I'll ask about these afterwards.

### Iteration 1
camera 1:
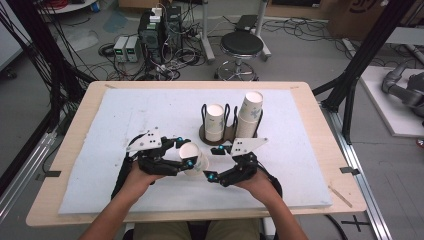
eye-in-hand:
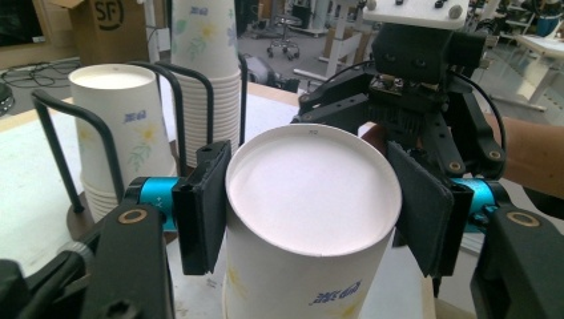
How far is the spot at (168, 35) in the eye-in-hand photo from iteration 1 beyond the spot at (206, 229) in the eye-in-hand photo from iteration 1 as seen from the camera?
~199.1 cm

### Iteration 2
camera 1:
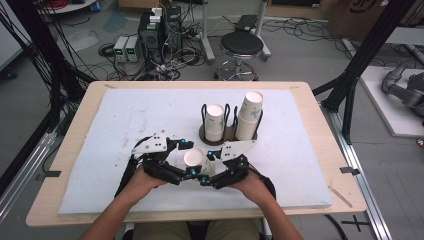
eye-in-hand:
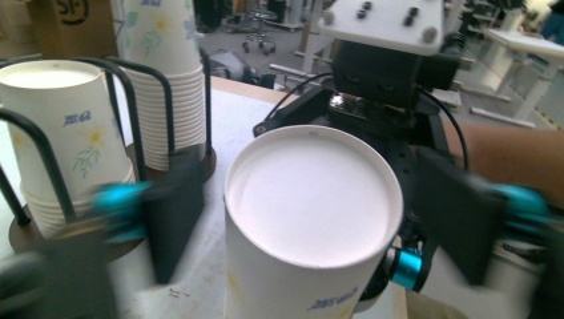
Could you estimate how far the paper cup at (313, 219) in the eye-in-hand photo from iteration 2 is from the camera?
~8.4 cm
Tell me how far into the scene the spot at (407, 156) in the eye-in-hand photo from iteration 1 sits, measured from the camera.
~9.3 cm
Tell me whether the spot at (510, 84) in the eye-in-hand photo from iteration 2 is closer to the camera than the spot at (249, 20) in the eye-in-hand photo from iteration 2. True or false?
true
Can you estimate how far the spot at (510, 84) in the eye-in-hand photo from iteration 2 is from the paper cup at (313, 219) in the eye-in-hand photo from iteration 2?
~381.7 cm
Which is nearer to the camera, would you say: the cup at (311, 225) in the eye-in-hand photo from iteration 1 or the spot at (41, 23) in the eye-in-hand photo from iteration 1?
the cup at (311, 225) in the eye-in-hand photo from iteration 1
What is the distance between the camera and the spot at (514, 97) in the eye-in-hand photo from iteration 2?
~289.6 cm
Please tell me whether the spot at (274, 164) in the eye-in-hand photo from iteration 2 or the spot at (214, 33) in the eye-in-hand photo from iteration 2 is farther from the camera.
the spot at (214, 33) in the eye-in-hand photo from iteration 2
